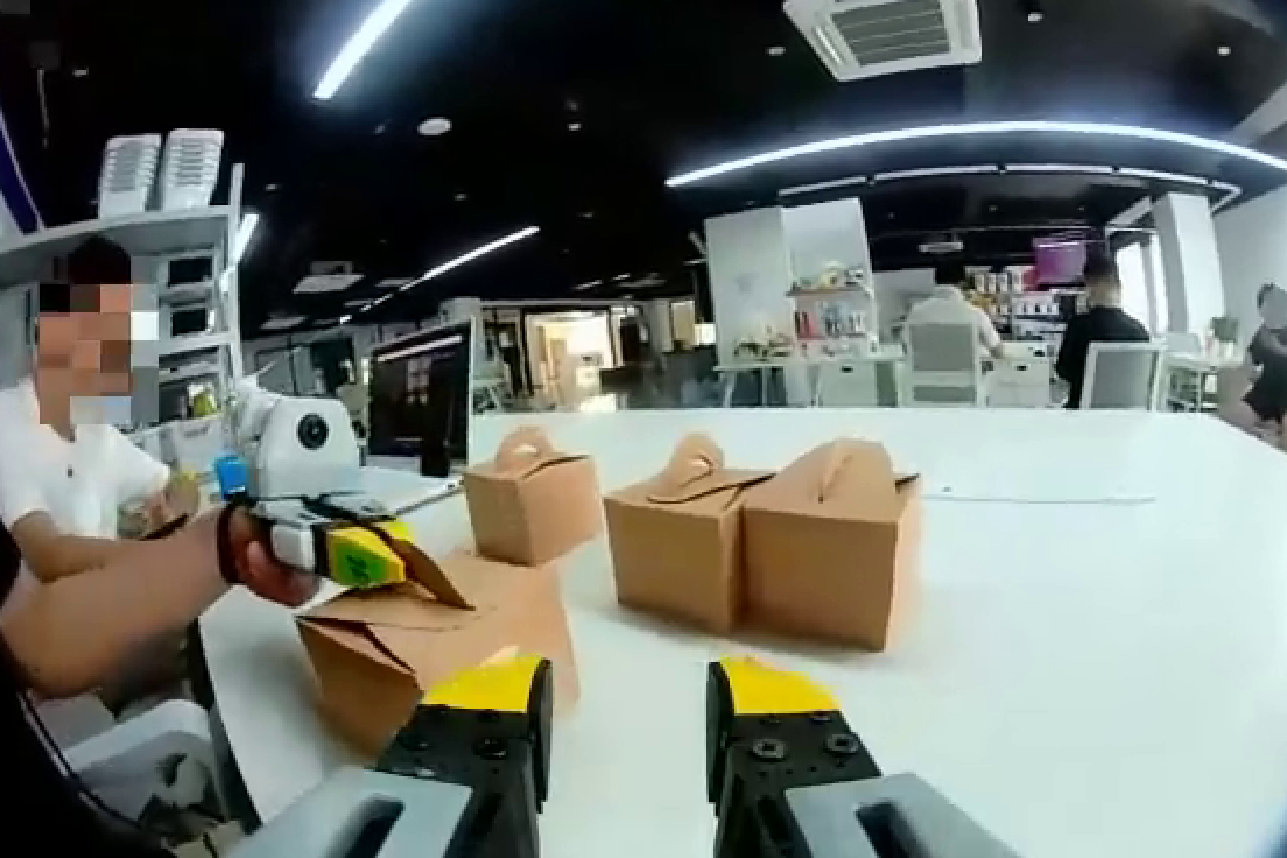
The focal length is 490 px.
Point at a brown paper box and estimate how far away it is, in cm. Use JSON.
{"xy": [532, 500], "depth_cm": 42.1}
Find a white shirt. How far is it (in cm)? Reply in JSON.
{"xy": [947, 306], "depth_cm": 222.0}
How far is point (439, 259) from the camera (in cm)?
475.6
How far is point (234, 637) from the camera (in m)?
0.29
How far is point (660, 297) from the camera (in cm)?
517.0
